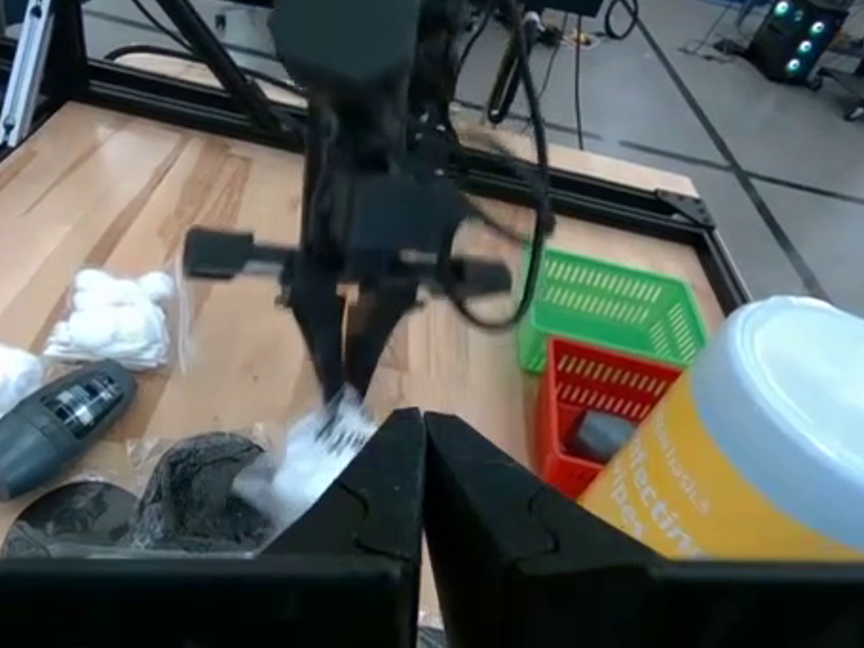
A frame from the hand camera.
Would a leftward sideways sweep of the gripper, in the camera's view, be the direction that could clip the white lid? No
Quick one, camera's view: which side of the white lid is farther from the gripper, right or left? Right
